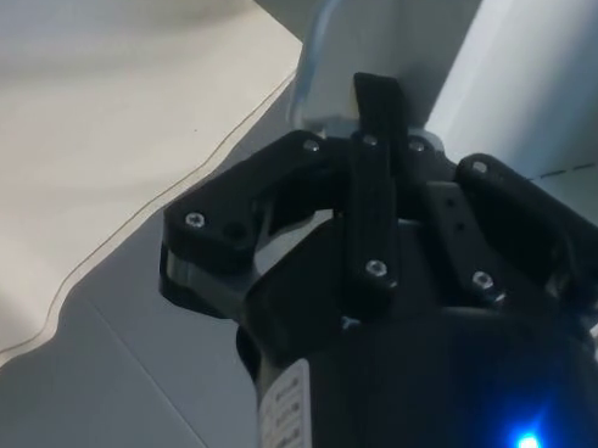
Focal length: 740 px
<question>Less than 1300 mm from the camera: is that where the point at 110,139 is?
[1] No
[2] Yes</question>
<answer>2</answer>
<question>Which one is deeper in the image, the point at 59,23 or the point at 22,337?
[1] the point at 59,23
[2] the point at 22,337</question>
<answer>2</answer>
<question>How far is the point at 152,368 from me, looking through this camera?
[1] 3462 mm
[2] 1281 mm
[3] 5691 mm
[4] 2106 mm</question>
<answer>2</answer>
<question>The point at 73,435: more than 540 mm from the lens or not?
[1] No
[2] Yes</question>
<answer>2</answer>
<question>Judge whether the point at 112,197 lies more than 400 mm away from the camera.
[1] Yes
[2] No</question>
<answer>1</answer>
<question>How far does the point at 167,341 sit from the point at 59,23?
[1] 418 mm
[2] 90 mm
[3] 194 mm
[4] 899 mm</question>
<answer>4</answer>
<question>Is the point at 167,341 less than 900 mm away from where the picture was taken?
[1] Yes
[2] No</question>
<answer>2</answer>
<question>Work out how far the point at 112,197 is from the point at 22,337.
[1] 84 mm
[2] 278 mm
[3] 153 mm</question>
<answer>3</answer>
